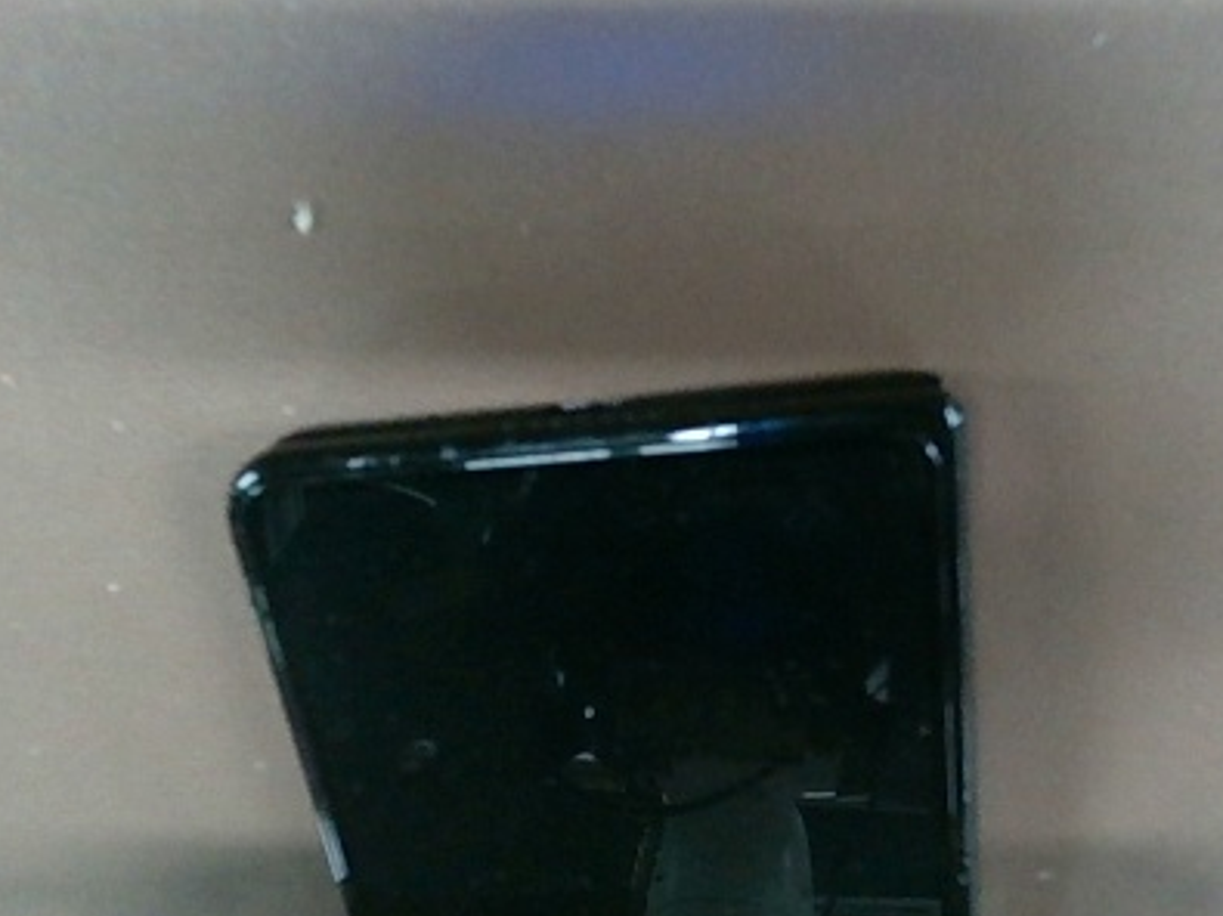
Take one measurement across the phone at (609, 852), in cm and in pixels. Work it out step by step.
Real size ≈ 7.0 cm
Endpoints: (330, 861), (971, 841)
Size in the image = sqrt((971 - 330)^2 + (861 - 841)^2) = 641 px
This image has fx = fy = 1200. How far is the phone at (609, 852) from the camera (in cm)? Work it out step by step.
Depth = focal length * real size / size in the image = 1200 * 7.0 / 641 = 13.1 cm
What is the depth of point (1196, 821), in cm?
14.2
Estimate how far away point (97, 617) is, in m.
0.129
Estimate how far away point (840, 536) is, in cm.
11.4
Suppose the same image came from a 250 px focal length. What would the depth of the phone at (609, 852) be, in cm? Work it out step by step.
Depth = focal length * real size / size in the image = 250 * 7.0 / 641 = 2.7 cm
